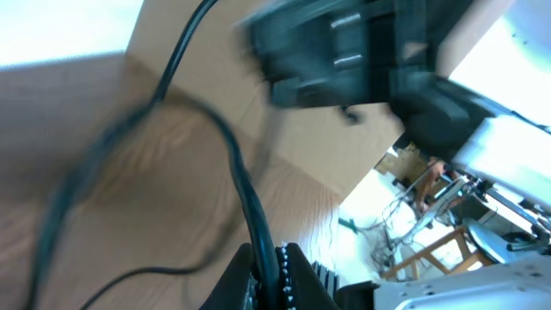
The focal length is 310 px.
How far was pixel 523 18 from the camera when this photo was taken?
3147 millimetres

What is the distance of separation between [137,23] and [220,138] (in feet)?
1.44

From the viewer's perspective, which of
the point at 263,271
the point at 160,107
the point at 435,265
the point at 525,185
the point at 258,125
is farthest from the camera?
the point at 435,265

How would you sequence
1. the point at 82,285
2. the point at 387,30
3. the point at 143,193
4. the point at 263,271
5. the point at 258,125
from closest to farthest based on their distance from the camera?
the point at 263,271 < the point at 387,30 < the point at 82,285 < the point at 143,193 < the point at 258,125

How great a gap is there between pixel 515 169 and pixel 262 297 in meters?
0.27

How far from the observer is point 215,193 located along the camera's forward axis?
66.3cm

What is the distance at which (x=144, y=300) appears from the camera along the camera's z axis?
41.5 cm

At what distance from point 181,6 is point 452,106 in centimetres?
83.0

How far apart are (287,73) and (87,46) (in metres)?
0.84

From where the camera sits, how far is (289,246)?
3.46 inches

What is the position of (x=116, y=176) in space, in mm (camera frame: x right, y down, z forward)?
(-289, 39, 551)

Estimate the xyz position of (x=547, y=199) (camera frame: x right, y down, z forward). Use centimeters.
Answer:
(22.7, 3.7, 25.9)

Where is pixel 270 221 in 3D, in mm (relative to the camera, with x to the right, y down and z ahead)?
(-11, 149, 693)

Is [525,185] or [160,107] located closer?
[525,185]

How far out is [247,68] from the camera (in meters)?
0.88

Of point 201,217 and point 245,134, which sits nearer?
point 201,217

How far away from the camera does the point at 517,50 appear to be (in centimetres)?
328.0

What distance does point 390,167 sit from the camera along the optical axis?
151.98 inches

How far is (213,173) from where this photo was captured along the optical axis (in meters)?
0.71

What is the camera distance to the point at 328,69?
0.16m

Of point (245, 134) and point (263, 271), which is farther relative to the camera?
point (245, 134)

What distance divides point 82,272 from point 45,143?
257 mm

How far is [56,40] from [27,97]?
181 mm
